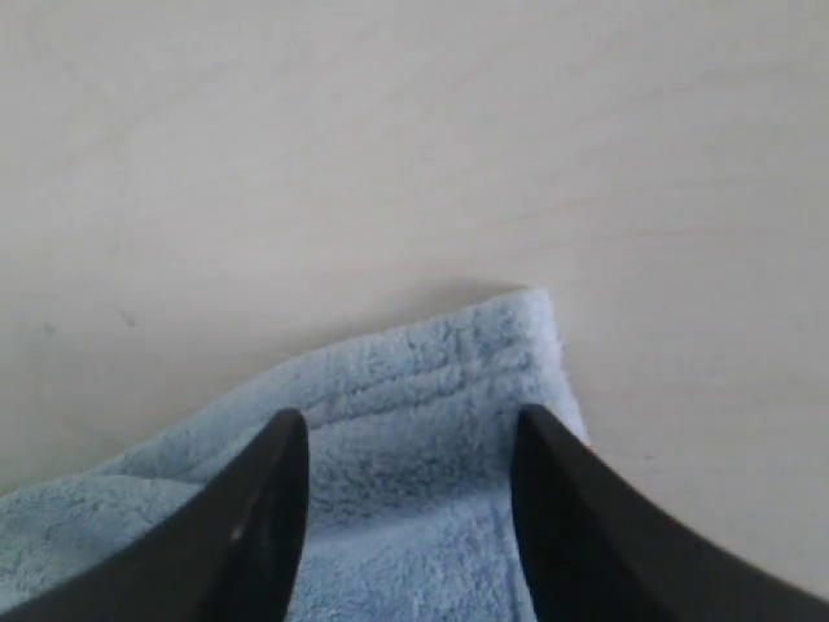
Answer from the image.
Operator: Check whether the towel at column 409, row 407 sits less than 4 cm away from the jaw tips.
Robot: Yes
